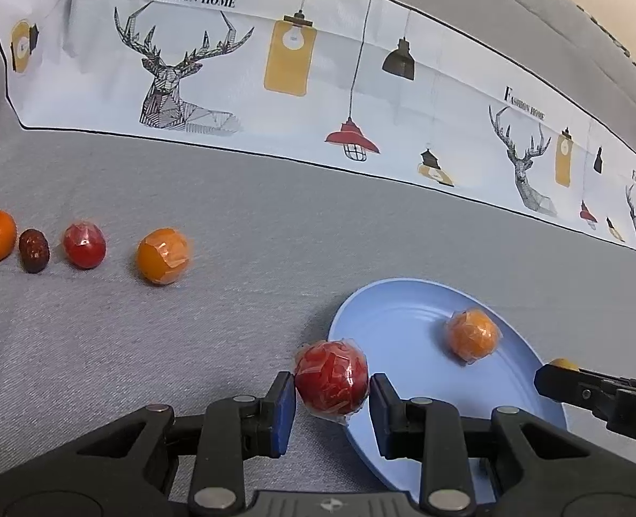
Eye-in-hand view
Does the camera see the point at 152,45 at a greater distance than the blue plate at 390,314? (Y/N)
Y.

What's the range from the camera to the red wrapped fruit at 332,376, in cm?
14.3 centimeters.

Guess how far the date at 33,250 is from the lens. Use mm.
It's 214 millimeters away.

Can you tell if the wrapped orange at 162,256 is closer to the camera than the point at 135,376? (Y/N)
N.

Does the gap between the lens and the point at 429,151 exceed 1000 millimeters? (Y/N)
N.

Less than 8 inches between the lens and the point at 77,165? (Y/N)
N.

